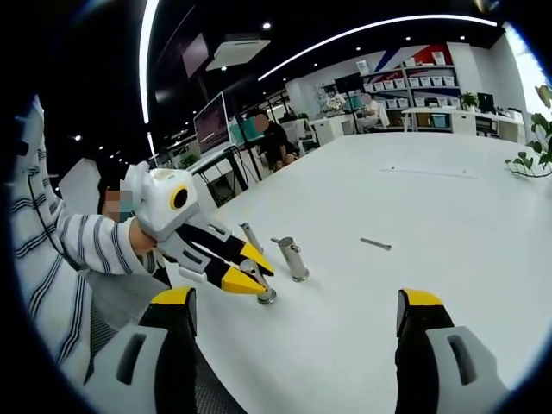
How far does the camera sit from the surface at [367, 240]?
About 25.9 cm.
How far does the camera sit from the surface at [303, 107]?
About 517.6 cm.
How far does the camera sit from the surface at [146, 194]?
About 14.5 cm.
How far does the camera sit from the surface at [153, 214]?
About 14.7 cm.
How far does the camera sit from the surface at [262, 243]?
About 34.6 cm.
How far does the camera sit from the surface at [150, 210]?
About 14.6 cm.
